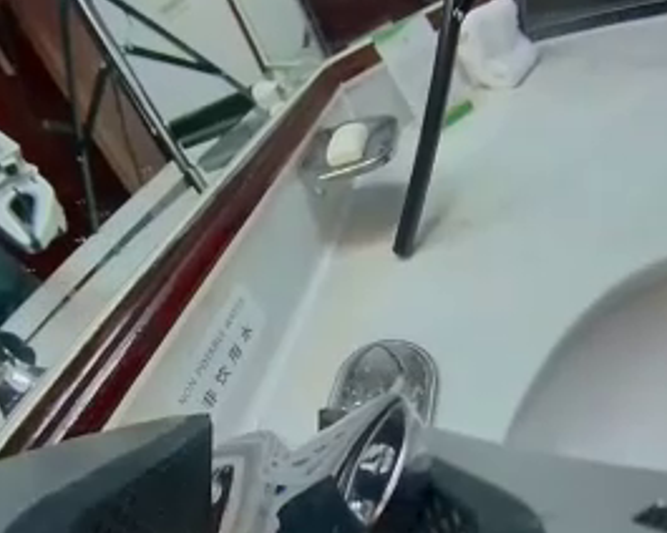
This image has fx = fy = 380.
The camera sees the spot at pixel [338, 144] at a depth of 32 cm.
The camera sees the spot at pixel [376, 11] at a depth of 63 cm.
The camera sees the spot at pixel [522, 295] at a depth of 26 cm.
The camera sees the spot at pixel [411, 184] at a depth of 30 cm.
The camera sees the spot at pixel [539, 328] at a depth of 23 cm.
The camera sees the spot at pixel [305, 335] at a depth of 30 cm.
